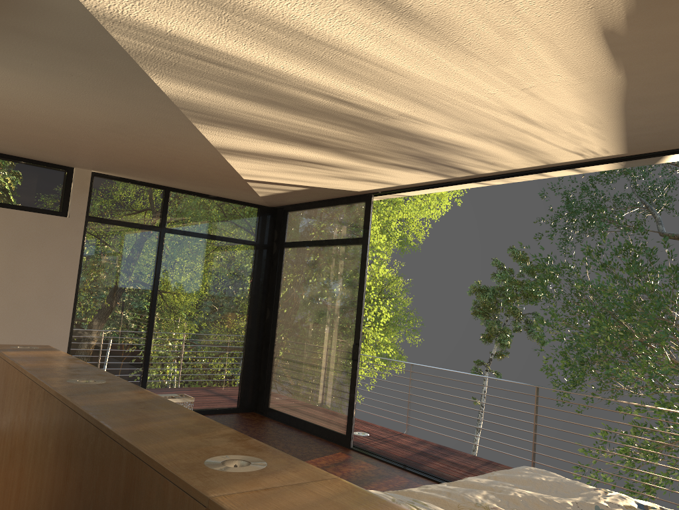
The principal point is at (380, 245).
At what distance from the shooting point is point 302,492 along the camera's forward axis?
3.86 feet

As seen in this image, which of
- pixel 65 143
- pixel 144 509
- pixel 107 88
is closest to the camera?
pixel 144 509

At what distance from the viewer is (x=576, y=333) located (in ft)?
32.7

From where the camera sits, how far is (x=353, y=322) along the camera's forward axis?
5828mm

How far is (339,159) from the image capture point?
11.7 feet

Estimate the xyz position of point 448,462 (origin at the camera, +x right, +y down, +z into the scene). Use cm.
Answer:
(62, 198, 538)

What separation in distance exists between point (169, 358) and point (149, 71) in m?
5.22

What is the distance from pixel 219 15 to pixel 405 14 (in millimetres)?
432

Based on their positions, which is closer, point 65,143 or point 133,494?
point 133,494

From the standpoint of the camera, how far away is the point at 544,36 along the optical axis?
1.56 metres

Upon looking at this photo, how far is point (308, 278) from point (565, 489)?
13.8 feet

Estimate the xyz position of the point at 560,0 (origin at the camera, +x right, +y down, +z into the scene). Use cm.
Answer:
(41, -56, 134)

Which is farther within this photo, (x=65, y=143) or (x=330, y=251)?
(x=330, y=251)

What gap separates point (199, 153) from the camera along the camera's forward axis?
3.37m

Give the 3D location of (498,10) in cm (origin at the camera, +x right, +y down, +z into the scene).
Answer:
(28, -55, 138)

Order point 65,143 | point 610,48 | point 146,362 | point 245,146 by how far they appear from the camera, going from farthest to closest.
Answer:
1. point 146,362
2. point 65,143
3. point 245,146
4. point 610,48

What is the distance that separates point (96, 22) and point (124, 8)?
5.1 inches

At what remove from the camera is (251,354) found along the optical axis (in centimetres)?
703

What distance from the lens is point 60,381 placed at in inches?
88.7

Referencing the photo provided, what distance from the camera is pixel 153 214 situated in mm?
6326

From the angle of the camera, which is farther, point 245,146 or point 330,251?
point 330,251

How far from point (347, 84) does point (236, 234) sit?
17.2 ft

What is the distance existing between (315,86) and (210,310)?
17.1 feet
